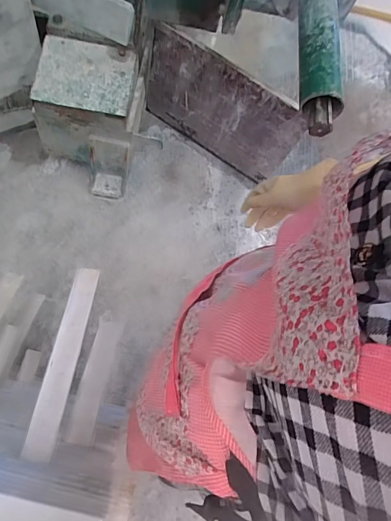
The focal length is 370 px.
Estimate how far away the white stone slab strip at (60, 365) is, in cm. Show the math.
Edge pixels: (91, 269), (35, 461)
Physical size ≈ 27.6 cm
Size in pixels = sqrt((91 - 35)^2 + (461 - 269)^2) = 200 px
Depth = focal length * physical size / size in pixels = 370 * 27.6 / 200 = 51.1 cm
